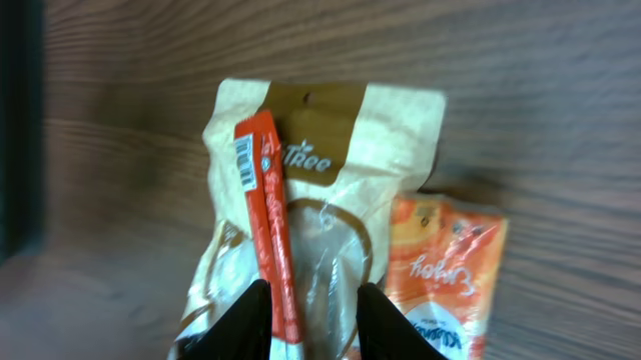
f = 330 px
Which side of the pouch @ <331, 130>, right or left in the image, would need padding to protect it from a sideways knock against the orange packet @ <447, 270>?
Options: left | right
right
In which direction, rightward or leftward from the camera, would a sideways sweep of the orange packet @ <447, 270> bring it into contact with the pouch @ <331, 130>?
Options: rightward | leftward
leftward
